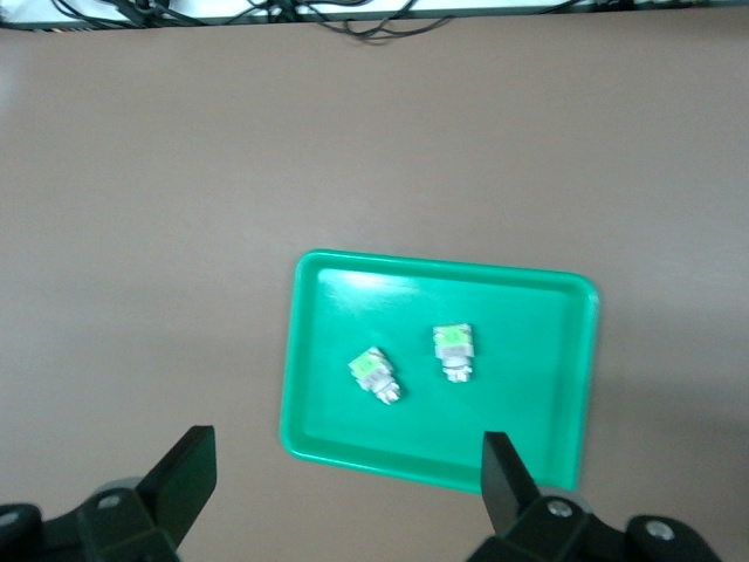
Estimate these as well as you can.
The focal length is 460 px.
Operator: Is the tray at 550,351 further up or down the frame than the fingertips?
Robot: Up
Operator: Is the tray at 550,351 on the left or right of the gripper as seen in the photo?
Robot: Right
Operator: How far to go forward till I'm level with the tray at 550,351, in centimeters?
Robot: 34.0 centimeters
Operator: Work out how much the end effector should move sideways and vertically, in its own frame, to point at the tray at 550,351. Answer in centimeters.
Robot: Right by 20.3 centimeters, down by 4.1 centimeters
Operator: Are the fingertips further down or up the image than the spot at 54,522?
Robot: Up
